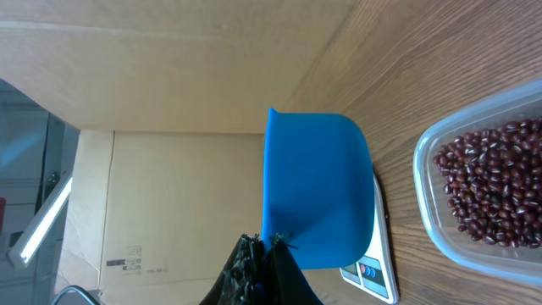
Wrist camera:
> Along the viewing direction, how far away is the spot at (241, 149)?
Options: 24.5 inches | 48.1 inches | 34.3 inches
48.1 inches
> Is the spot at (242, 169) or the spot at (494, 68) the nearer one?
Options: the spot at (494, 68) | the spot at (242, 169)
the spot at (494, 68)
> What's the camera depth reading for the spot at (515, 154)?
Options: 14.3 inches | 26.5 inches | 7.8 inches | 48.9 inches
7.8 inches
> How far from the camera would you say the spot at (128, 114) is?
Options: 67.3 inches | 35.4 inches
35.4 inches
> Tell me how much more distant the spot at (178, 232) is than the spot at (237, 269).
Options: 19.9 inches | 41.1 inches
41.1 inches
